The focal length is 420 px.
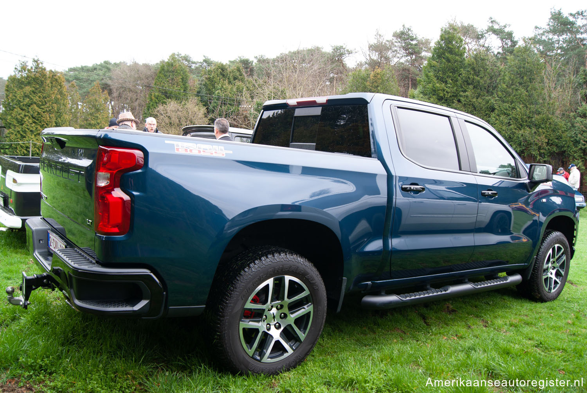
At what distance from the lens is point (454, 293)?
3512 millimetres

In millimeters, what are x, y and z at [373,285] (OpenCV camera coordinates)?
(599, 661, 3100)

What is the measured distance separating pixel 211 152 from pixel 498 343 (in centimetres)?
273

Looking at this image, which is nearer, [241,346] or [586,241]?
[241,346]

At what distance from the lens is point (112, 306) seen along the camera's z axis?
6.97 ft

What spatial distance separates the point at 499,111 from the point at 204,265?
21.8 m

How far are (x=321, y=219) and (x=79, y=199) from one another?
1.44 meters

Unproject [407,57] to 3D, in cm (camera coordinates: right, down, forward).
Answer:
(1012, -1231, 3691)

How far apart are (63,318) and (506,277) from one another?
394cm

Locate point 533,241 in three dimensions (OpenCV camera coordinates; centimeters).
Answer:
(247, 46, 427)

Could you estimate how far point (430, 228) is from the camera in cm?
327

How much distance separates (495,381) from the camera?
9.09ft

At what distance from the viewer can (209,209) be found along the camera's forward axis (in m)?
2.25

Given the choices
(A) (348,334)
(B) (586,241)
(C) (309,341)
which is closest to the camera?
(C) (309,341)

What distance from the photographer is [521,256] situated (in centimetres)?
420

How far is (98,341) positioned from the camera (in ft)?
9.26

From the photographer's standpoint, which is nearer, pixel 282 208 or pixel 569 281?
pixel 282 208

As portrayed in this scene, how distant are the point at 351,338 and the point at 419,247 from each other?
37.0 inches

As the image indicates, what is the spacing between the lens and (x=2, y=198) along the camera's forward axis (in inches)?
219

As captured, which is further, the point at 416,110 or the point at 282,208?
the point at 416,110

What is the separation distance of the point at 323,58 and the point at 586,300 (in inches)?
989

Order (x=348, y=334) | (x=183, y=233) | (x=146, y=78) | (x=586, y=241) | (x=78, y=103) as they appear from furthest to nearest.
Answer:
1. (x=146, y=78)
2. (x=78, y=103)
3. (x=586, y=241)
4. (x=348, y=334)
5. (x=183, y=233)

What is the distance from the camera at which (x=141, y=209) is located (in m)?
2.09
